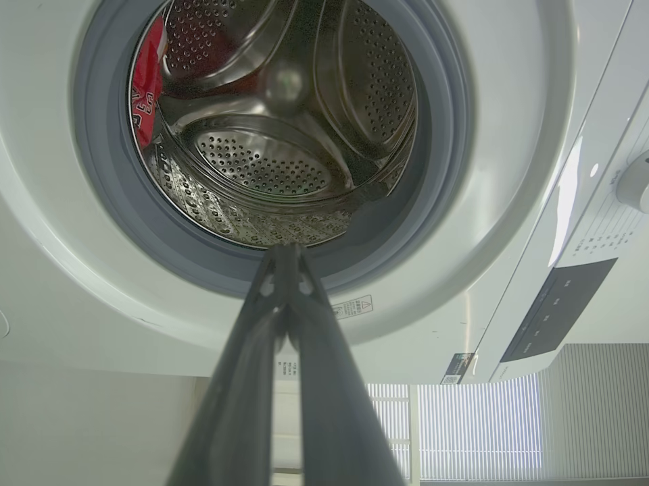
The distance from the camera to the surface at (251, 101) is 62.1 centimetres.
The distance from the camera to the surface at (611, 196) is 32.0 centimetres.
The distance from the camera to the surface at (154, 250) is 34.5 centimetres.
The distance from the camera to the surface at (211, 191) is 68.1 centimetres.
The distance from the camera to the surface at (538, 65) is 26.1 centimetres.
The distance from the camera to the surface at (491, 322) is 40.1 centimetres.
